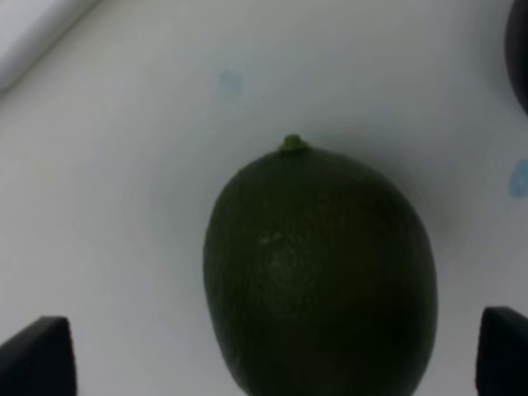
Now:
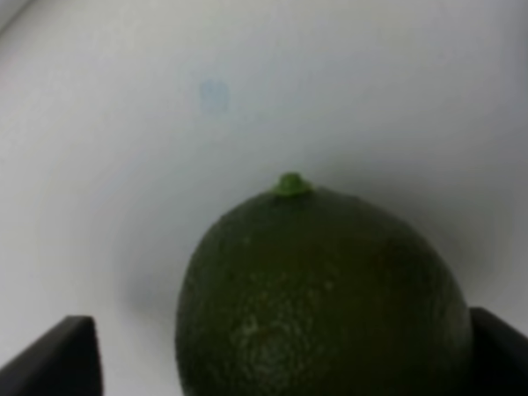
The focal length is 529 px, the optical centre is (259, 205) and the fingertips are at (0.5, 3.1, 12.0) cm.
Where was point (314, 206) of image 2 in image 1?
[311, 157]
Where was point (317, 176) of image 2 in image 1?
[312, 140]
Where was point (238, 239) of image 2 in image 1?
[254, 183]
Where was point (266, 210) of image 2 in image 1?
[274, 161]
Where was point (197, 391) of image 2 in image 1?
[222, 297]
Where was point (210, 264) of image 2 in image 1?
[232, 202]
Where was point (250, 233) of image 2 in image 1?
[263, 178]
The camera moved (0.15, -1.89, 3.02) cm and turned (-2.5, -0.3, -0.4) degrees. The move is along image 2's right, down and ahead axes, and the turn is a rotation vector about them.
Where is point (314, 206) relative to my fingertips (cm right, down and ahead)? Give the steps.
In image 1: (311, 157)
Lens distortion: small
With the camera's turn undone = (311, 157) rotated by (2.5, 0.3, 0.4) degrees = (314, 134)
Disparity in y = 134 - 206 = -72 px
Pixels from centre = 134 - 205 = -71 px
Depth = (focal length * move down - pixels from centre * move ahead) / disparity = (529 * (-1.89) - (-71) * 3.02) / (-72) = (-999.81 - (-214.42)) / (-72) = -785.39 / (-72) = 10.9 cm
Right of the camera = (x - centre x) * depth / focal length = (314 - 259) * 10.9 / 529 = 1.1 cm
Down from the camera = (y - centre y) * depth / focal length = (206 - 205) * 10.9 / 529 = 0.0 cm
From the fingertips = (right, down, depth) - fingertips = (1.1, 0.0, 10.9) - (0.5, 3.1, 12.0) = (0.6, -3.1, -1.1) cm
Is that point where the fingertips would close? no
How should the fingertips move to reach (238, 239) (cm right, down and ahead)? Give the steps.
In image 1: (254, 183)
Lens distortion: small
With the camera's turn undone = (254, 183) rotated by (2.5, 0.3, 0.4) degrees = (257, 160)
Disparity in y = 160 - 239 = -79 px
Pixels from centre = 160 - 205 = -45 px
Depth = (focal length * move down - pixels from centre * move ahead) / disparity = (529 * (-1.89) - (-45) * 3.02) / (-79) = (-999.81 - (-135.9)) / (-79) = -863.91 / (-79) = 10.9 cm
Right of the camera = (x - centre x) * depth / focal length = (238 - 259) * 10.9 / 529 = -0.4 cm
Down from the camera = (y - centre y) * depth / focal length = (239 - 205) * 10.9 / 529 = 0.7 cm
From the fingertips = (right, down, depth) - fingertips = (-0.4, 0.7, 10.9) - (0.5, 3.1, 12.0) = (-0.9, -2.4, -1.1) cm
Is that point where the fingertips would close? no
